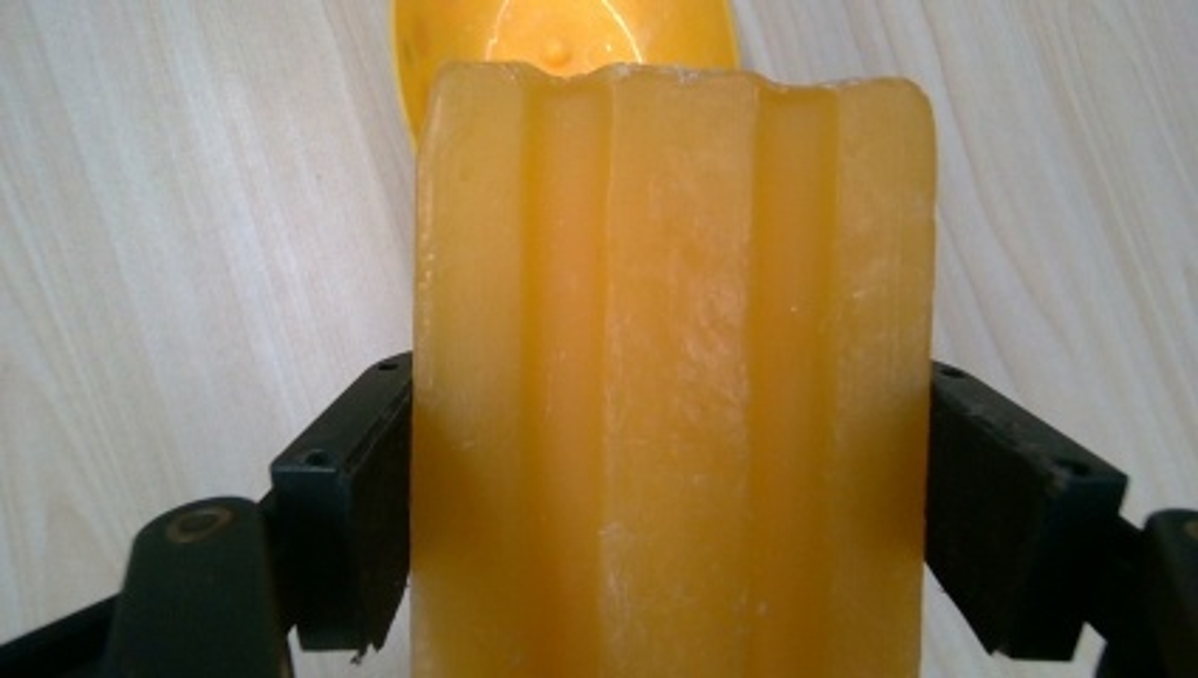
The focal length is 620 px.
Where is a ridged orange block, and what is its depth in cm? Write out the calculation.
Pixel: (676, 382)
Endpoints: (416, 370), (928, 370)
Size in pixels = 928 - 416 = 512 px
Real size ≈ 6.6 cm
Distance from the camera = focal length · real size / size in pixels = 620 · 6.6 / 512 = 8.0 cm
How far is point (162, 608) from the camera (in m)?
0.05
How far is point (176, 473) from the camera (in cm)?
17.9
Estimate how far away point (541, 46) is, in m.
0.17
